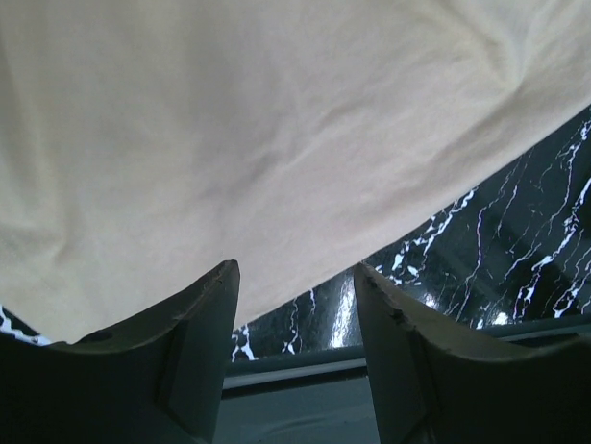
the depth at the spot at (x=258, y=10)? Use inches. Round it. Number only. 7
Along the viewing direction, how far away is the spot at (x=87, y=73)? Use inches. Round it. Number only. 7
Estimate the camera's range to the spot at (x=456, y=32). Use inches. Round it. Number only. 8
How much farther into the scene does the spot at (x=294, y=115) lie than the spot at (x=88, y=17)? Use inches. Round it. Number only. 2
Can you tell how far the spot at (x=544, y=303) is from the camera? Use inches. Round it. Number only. 15
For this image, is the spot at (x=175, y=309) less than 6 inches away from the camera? yep
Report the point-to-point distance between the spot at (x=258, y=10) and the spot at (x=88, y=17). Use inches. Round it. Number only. 3
